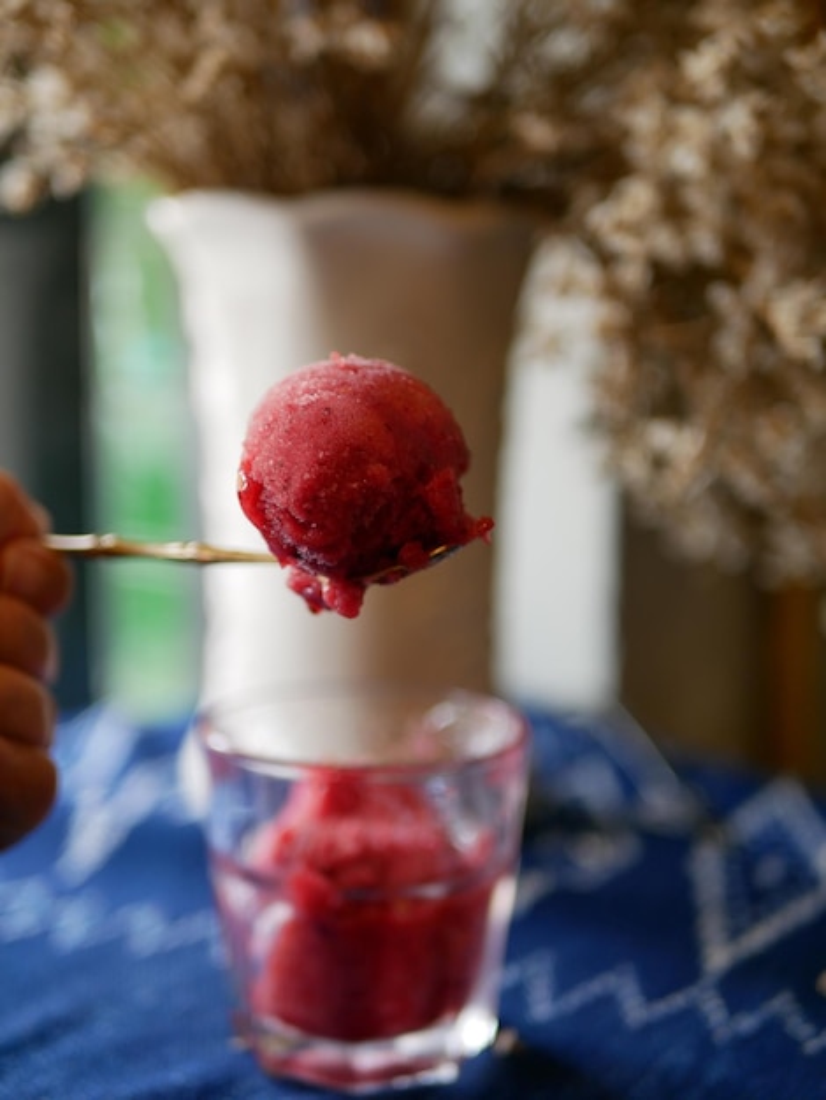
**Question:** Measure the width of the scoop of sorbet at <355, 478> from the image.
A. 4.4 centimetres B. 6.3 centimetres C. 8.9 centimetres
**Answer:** A

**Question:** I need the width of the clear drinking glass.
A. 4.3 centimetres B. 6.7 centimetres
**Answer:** B

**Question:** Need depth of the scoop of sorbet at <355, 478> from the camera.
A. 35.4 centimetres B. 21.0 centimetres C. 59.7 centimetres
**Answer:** A

